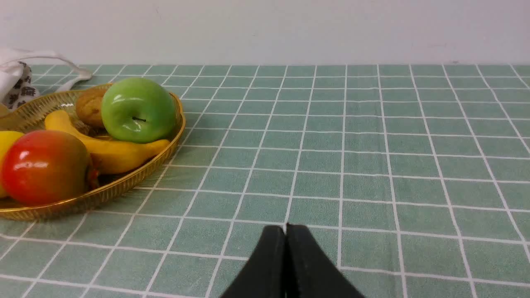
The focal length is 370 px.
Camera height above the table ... 24.2 cm
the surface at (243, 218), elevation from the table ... 0.0 cm
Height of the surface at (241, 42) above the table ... 3.8 cm
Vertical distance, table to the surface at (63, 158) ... 6.0 cm
